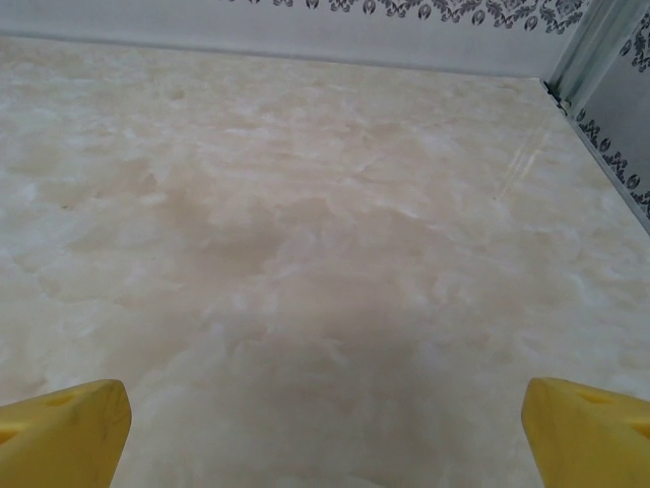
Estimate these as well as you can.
Point (x=645, y=183): less than 30 inches from camera?

Yes.

Estimate the distance from the camera to point (x=46, y=174). Reply in plain English.

I'd estimate 10.8 inches.

Distance from camera to point (x=452, y=104) minus distance to point (x=263, y=136): what is it? Reply in plain English.

My estimate is 2.5 inches.

Work out whether point (x=5, y=142) or point (x=400, y=463) is the more distant one. Reply in plain English.

I'd go with point (x=5, y=142).

dist point (x=263, y=136) to point (x=5, y=142)? Reply in plain English.

~7.4 inches

Depth of point (x=180, y=320) from the viewer? Reply in plain English.

8.4 inches, roughly.

What is the true 3D distance from point (x=645, y=183) to point (x=400, y=463)? Reply in plain English.

The distance is about 14.6 inches.

